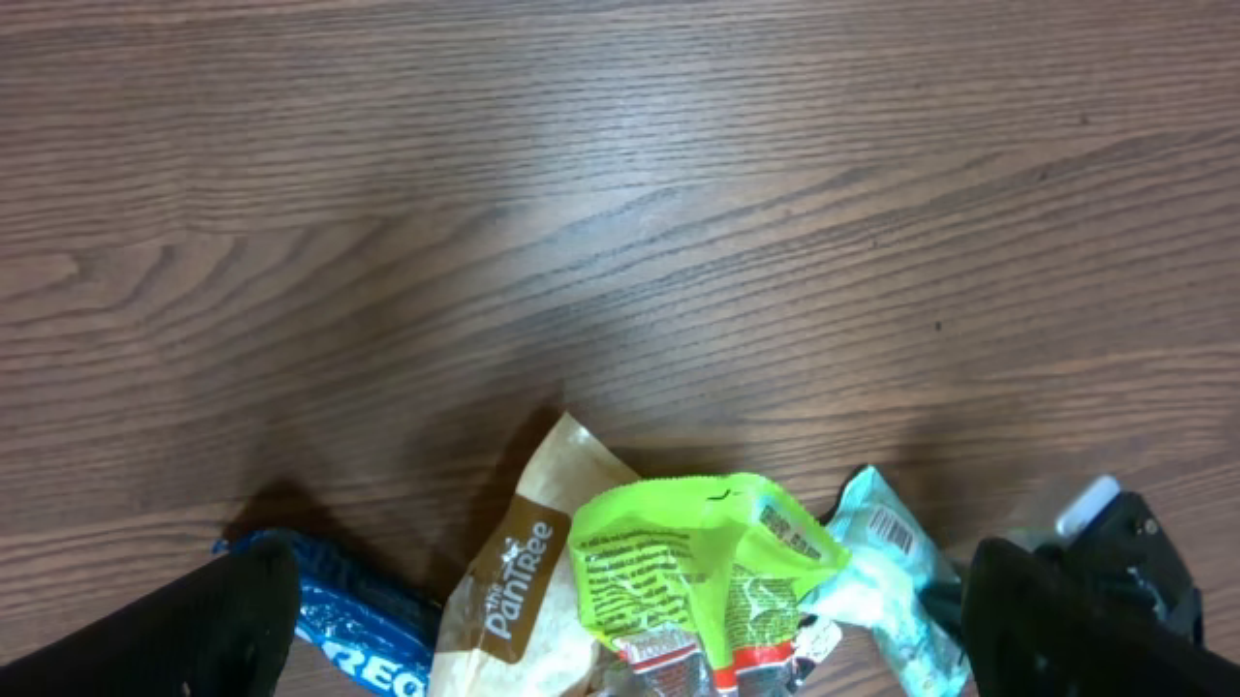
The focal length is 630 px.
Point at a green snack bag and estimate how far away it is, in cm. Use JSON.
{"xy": [704, 552], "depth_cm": 25.4}
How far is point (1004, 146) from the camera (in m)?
0.326
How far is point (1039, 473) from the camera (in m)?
0.366
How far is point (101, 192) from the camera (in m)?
0.269
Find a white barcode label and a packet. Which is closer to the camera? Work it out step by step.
White barcode label: at (888, 529), depth ≈ 32.9 cm
Packet: at (514, 649), depth ≈ 27.8 cm
Comparison: 27.8 < 32.9
Closer to the camera: packet
